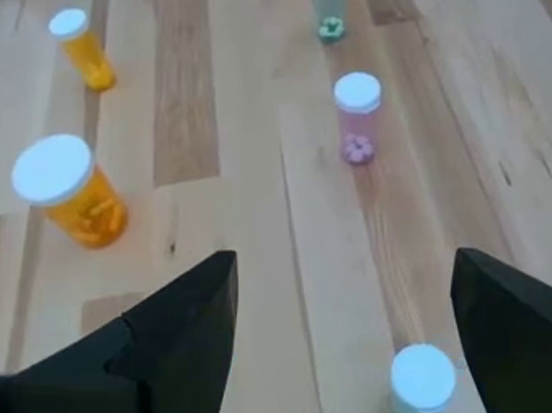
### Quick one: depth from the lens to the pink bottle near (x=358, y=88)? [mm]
roughly 307 mm

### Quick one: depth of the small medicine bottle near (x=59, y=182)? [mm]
roughly 289 mm

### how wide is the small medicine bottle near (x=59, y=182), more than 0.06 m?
no

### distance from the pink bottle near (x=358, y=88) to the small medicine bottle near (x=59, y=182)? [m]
roughly 0.175 m

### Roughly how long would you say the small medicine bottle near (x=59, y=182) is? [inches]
roughly 2.9 in

